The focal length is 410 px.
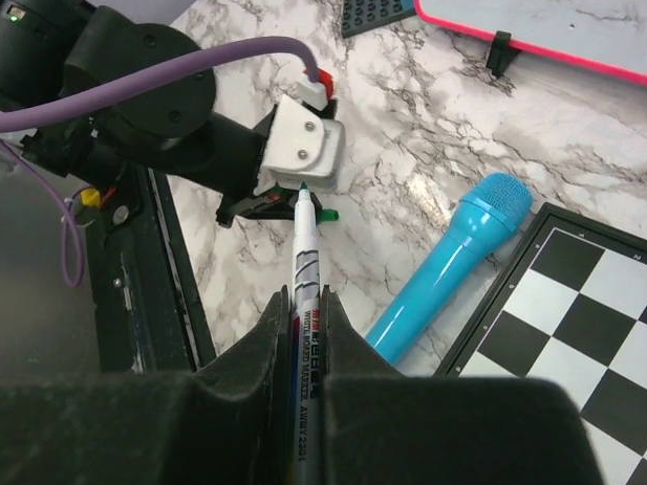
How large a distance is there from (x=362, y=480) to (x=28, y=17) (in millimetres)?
307

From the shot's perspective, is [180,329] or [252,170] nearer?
[252,170]

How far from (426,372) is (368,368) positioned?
259mm

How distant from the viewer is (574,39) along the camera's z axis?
1.065ft

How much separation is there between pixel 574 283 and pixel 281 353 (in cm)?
25.5

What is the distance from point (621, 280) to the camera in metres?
0.267

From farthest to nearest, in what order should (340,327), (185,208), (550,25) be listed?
(185,208)
(550,25)
(340,327)

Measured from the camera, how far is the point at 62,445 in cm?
3.4

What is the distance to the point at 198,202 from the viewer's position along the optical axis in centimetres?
52.3

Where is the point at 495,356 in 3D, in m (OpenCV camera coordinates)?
(0.121, 0.080, 0.285)

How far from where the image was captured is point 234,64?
595mm

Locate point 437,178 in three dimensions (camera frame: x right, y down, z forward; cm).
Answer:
(10.5, -5.9, 38.0)

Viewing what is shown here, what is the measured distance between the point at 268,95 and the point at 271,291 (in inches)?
10.44

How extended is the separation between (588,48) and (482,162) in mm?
114

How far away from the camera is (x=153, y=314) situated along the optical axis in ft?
1.599

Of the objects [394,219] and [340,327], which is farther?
[394,219]

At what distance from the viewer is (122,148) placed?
280 mm

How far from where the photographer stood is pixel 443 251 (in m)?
0.315

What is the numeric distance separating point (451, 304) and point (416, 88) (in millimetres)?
231

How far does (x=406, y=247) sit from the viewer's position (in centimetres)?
36.9

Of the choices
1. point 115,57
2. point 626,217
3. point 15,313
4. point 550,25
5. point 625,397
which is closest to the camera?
point 115,57

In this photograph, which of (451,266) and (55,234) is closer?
(451,266)

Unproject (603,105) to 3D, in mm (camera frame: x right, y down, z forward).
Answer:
(230, -113, 334)
